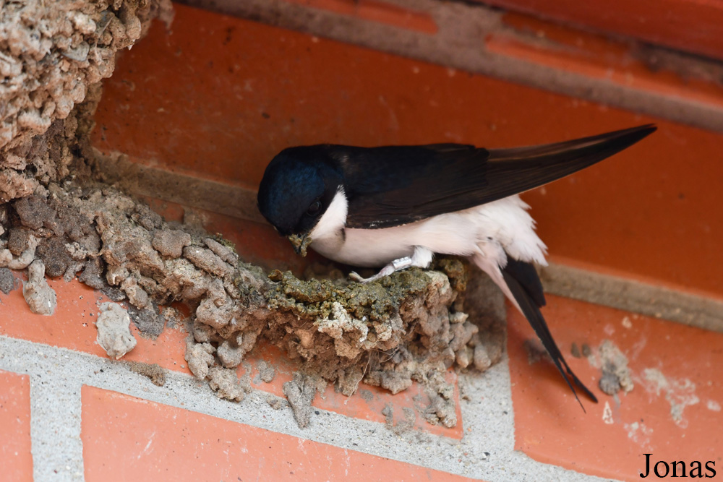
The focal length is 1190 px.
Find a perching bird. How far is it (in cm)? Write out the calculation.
Position in the image: (429, 209)
Endpoints: (258, 194), (648, 134)
Apparent size = sqrt((648 - 258)^2 + (194 - 134)^2) = 395 px
Physical size: about 13.5 cm
Distance from the camera = focal length * physical size / apparent size = 1190 * 13.5 / 395 = 40.7 cm
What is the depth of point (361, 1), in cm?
39.5
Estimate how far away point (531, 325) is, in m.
0.38
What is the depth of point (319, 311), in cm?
34.2
